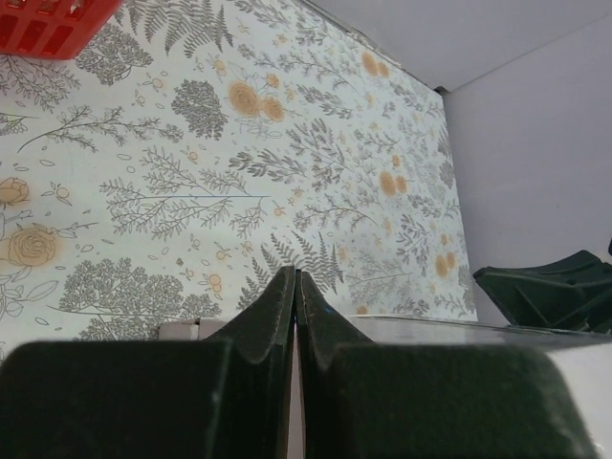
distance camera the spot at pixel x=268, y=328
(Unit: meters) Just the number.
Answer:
0.086
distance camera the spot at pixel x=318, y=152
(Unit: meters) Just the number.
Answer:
0.475
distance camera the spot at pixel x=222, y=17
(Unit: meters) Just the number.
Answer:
0.410
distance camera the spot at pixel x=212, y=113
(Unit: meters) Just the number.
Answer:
0.376
